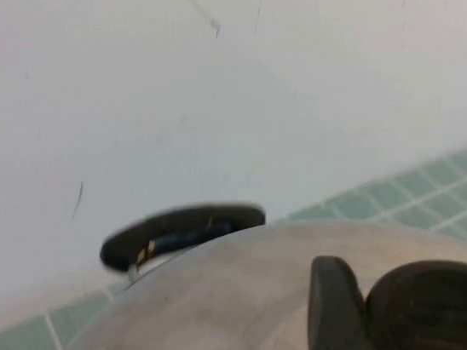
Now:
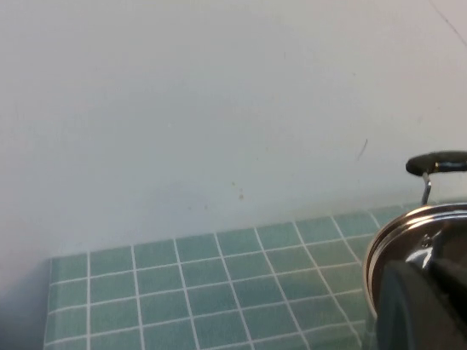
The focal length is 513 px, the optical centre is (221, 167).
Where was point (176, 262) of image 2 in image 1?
out of view
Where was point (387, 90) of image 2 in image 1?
[94, 114]
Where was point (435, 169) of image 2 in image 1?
[150, 254]
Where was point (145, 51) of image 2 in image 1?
out of view
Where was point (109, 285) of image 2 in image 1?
out of view
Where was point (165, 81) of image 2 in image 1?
out of view
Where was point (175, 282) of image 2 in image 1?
out of view
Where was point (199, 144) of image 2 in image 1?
out of view
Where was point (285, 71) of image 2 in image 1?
out of view
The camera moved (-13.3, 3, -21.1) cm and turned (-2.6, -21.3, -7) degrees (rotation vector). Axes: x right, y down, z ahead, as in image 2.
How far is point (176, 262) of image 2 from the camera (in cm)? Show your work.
Same point in image 1: out of view, so can't triangulate
Depth: about 59.4 cm
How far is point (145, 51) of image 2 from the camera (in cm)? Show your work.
Same point in image 1: out of view, so can't triangulate
Depth: about 50.6 cm
